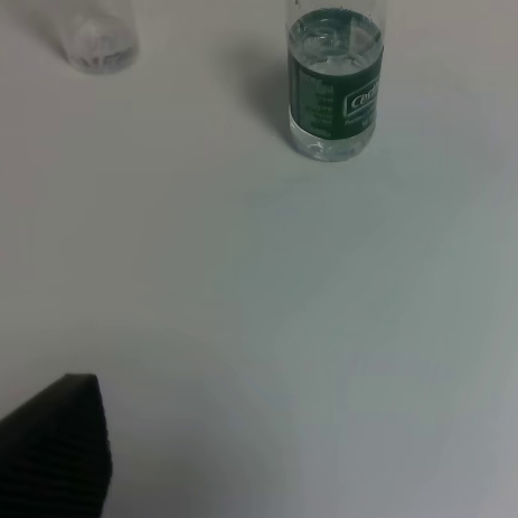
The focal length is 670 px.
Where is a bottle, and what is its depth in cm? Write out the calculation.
Position in the image: (335, 86)
Edges: (288, 77), (379, 77)
Apparent span = 379 − 288 = 91 px
Actual span ≈ 5.6 cm
Depth = focal length × actual span / apparent span = 670 × 5.6 / 91 = 41.2 cm
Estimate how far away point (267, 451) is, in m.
0.34
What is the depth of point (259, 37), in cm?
53.0
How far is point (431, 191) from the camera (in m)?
0.45
